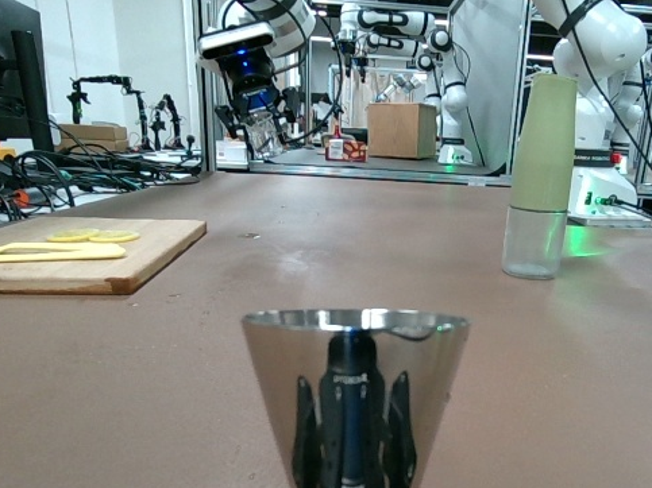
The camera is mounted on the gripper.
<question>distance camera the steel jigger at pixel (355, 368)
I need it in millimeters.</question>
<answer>It's 97 millimeters away.</answer>
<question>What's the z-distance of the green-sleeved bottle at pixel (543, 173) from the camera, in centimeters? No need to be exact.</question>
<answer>Roughly 60 centimeters from the viewpoint.</answer>
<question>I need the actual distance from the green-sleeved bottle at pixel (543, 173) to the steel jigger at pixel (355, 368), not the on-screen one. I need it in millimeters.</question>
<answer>Straight line: 556 millimeters.</answer>
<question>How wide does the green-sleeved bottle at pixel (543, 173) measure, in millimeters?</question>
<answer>Just about 68 millimeters.</answer>
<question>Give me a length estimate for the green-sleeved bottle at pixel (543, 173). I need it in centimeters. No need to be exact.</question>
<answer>Best guess, 23 centimeters.</answer>
